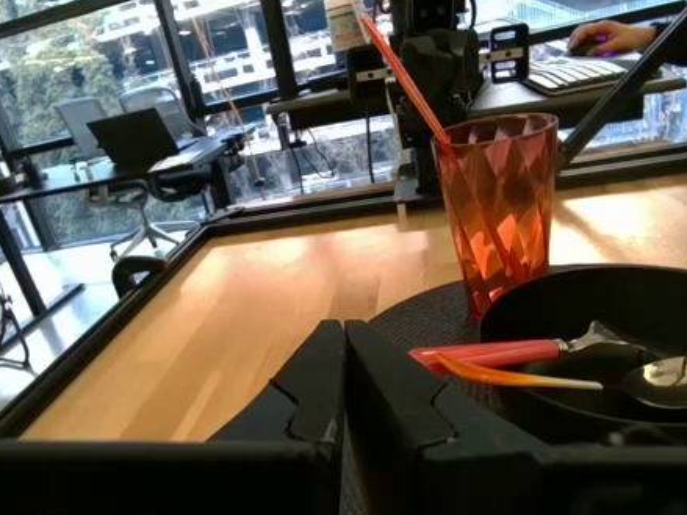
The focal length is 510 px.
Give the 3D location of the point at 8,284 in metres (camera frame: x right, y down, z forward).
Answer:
(-2.089, 0.167, 2.959)

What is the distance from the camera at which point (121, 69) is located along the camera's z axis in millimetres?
3248

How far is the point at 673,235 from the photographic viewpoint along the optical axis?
1.739 feet

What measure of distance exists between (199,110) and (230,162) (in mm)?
1268

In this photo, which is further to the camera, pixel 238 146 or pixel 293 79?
pixel 238 146

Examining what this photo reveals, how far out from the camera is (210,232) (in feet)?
2.62

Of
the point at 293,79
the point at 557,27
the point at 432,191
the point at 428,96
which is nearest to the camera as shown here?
the point at 428,96

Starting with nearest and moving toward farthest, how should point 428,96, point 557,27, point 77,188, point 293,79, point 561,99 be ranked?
point 428,96
point 561,99
point 293,79
point 77,188
point 557,27

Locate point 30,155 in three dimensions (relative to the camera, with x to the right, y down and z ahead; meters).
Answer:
(-2.240, -0.728, 3.409)

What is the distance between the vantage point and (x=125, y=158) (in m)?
2.21

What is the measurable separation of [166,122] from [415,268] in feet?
6.34

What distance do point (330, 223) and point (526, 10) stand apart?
9.427 ft

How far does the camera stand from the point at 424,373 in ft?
0.26

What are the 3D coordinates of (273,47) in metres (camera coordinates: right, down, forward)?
(-0.160, -0.472, 1.126)

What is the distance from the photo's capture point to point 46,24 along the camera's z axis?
124.14 inches

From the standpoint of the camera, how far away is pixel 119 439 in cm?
38.1

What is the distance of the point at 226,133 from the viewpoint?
235.3cm

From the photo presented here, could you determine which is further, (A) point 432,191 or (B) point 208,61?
(B) point 208,61

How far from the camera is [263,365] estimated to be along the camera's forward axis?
444mm

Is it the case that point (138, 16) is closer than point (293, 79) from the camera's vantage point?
No

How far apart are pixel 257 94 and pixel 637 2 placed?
226.0cm

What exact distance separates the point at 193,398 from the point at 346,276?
0.23 metres

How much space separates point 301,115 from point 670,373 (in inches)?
36.63
